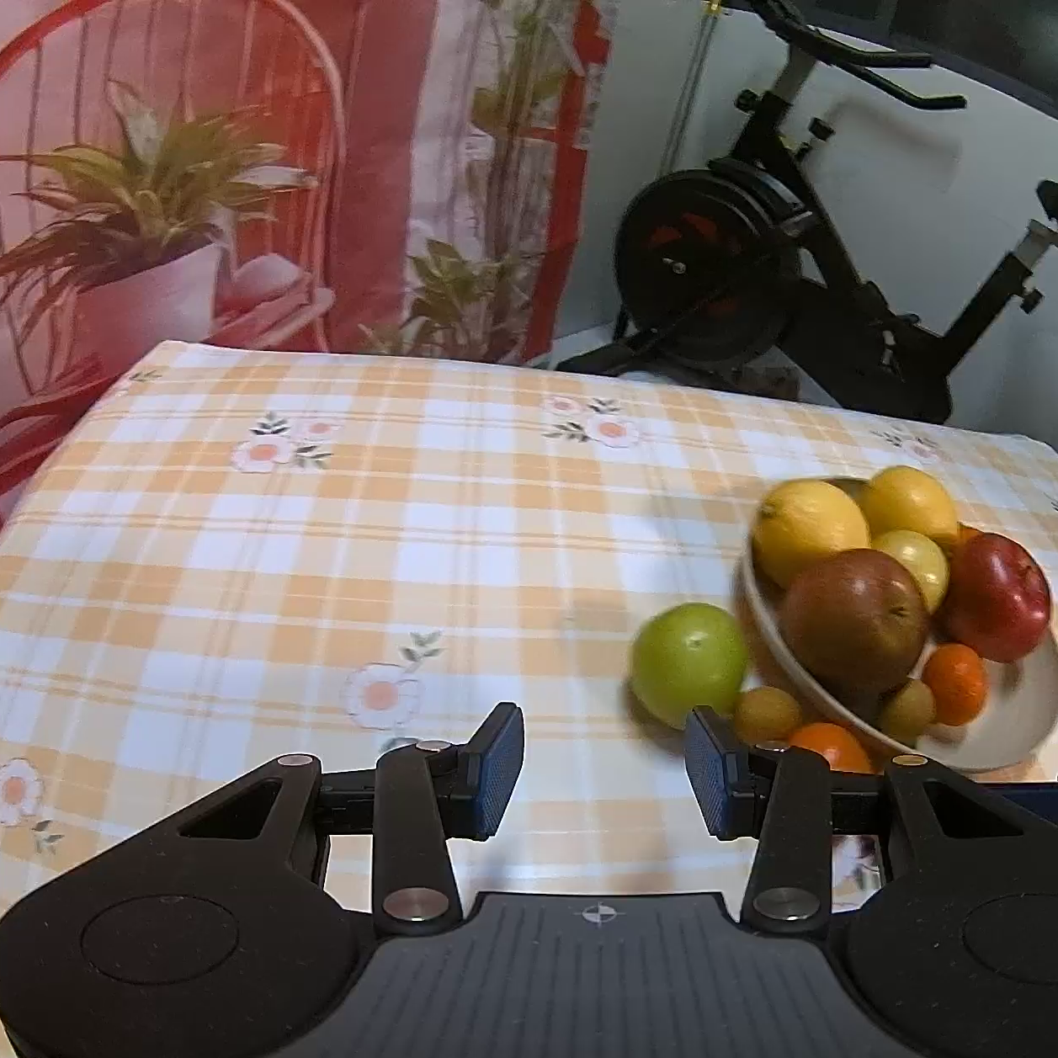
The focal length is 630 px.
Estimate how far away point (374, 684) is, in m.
0.231
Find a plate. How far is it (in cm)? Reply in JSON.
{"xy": [1023, 708], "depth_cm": 26.7}
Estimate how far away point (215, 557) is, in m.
0.256
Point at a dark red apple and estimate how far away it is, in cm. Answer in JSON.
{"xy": [999, 602], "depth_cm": 25.8}
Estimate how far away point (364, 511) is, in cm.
29.7
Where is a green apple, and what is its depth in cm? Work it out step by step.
Location: (690, 659)
Opposite edges: (630, 683), (746, 647)
Span in the image = sqrt((746 - 630)^2 + (683 - 647)^2) = 121 px
Real span ≈ 4.5 cm
Distance from the camera = focal length * real span / span in the image = 630 * 4.5 / 121 = 23.4 cm
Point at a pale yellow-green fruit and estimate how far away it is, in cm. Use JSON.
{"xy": [807, 522], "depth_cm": 26.8}
